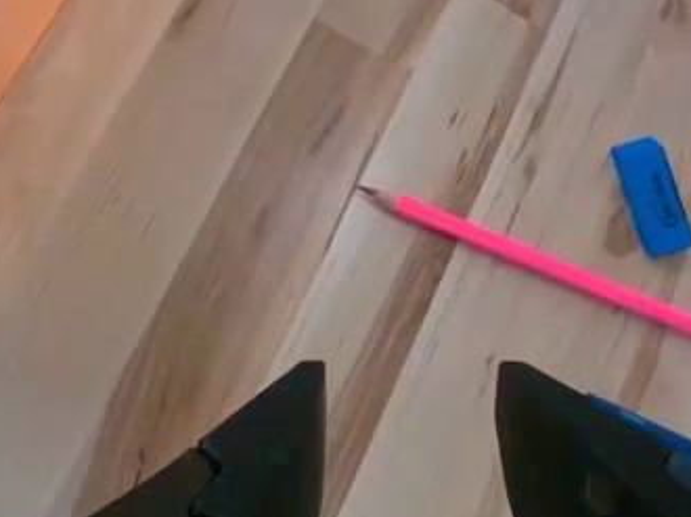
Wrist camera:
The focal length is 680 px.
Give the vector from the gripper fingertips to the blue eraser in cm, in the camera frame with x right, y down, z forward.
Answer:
(10.9, -6.8, 17.8)
